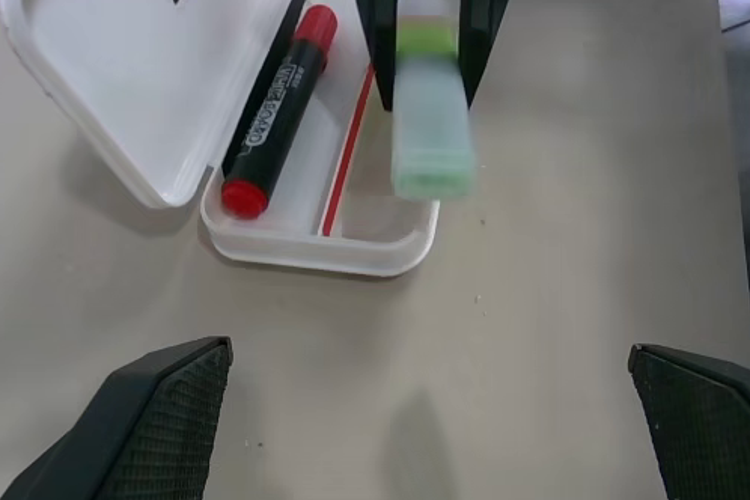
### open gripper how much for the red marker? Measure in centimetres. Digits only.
1.6

